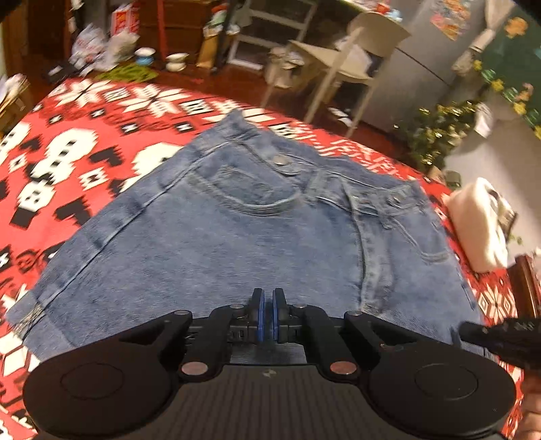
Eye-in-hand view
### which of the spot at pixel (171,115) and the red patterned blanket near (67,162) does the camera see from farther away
the spot at pixel (171,115)

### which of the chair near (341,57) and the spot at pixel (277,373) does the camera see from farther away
the chair near (341,57)

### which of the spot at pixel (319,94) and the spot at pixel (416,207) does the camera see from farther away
the spot at pixel (319,94)

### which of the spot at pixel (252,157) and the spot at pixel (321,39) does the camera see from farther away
the spot at pixel (321,39)

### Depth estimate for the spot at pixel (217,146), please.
25.5 centimetres

